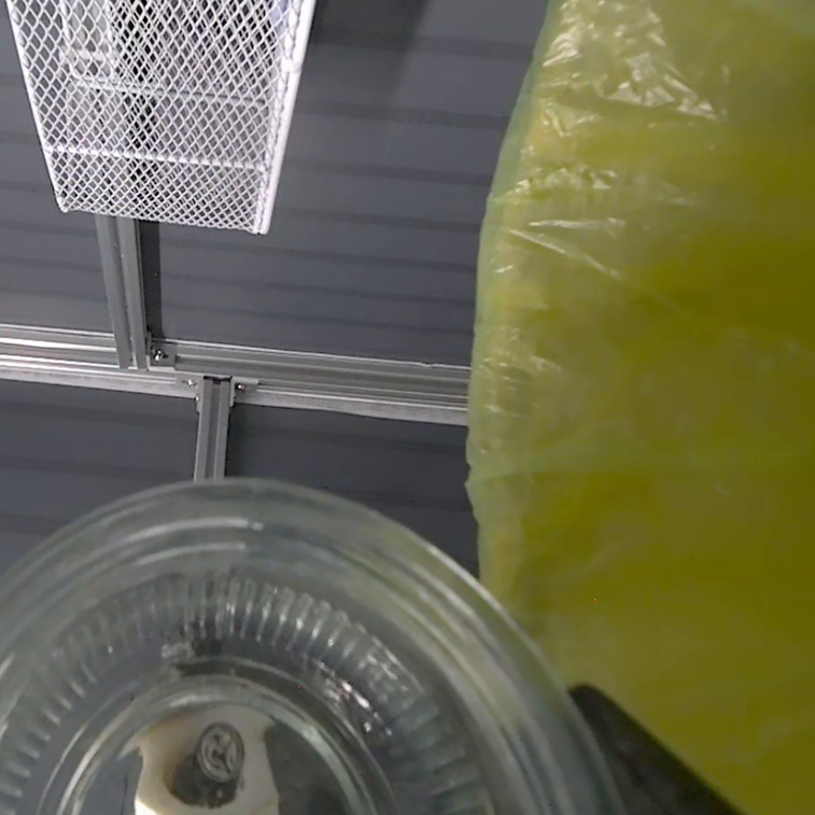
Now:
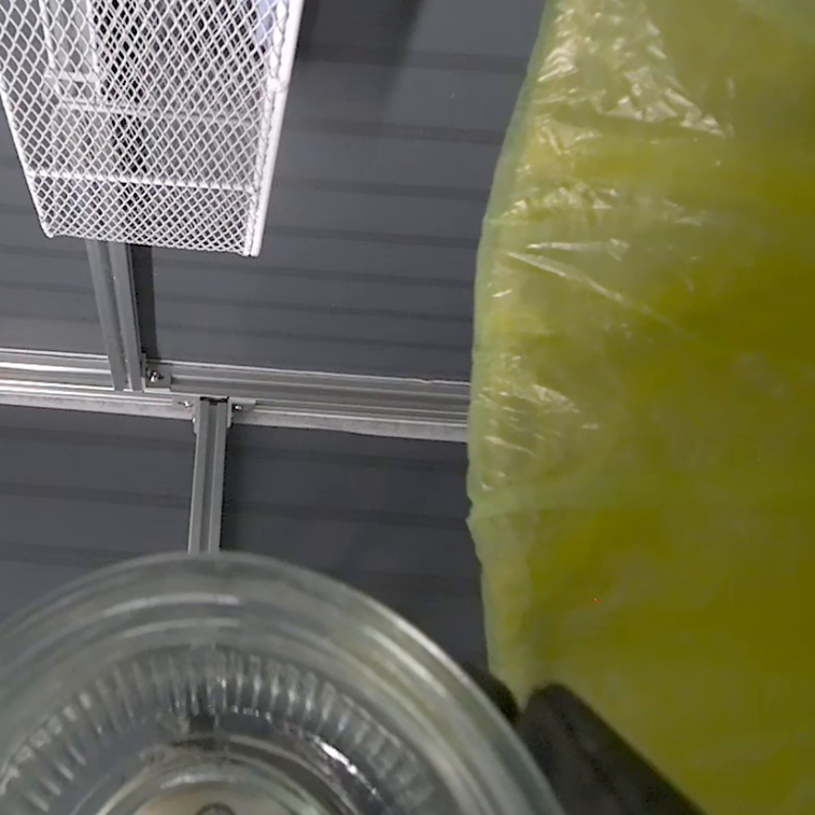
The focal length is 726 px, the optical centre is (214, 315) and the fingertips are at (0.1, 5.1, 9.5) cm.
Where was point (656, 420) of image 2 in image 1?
[646, 390]
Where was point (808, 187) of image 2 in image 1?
[796, 171]
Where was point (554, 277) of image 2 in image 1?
[554, 253]
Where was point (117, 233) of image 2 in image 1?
[130, 208]
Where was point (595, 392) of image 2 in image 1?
[590, 363]
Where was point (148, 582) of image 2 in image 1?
[167, 510]
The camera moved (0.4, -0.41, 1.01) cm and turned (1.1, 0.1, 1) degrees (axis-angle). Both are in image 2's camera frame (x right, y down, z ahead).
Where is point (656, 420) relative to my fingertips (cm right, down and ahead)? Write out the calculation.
In image 1: (646, 390)
Lens distortion: small, but non-square pixels can throw off triangulation
Depth ~ 17.9 cm
Right of the camera ~ 10.9 cm
Down from the camera ~ 2.4 cm
From the fingertips = (right, down, depth) - fingertips = (10.9, 2.4, 17.9) - (0.1, 5.1, 9.5) = (10.8, -2.7, 8.4) cm
Between the fingers? no
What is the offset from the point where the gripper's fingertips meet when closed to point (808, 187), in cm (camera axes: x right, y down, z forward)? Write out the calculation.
In image 1: (796, 171)
Lens distortion: small
Without the rotation = (796, 171) rotated by (-1.1, -0.1, -1) degrees = (789, 176)
Disparity in x = 789 - 808 = -19 px
Pixels from centre = 789 - 214 = 575 px
Depth = (focal length * move right - pixels from centre * move ahead) / disparity = (726 * 0.4 - 575 * 1.01) / (-19) = (290.4 - 580.75) / (-19) = -290.35 / (-19) = 15.3 cm
Right of the camera ~ 12.6 cm
Down from the camera ~ -2.5 cm
From the fingertips = (right, down, depth) - fingertips = (12.6, -2.5, 15.3) - (0.1, 5.1, 9.5) = (12.5, -7.6, 5.8) cm
Between the fingers? no
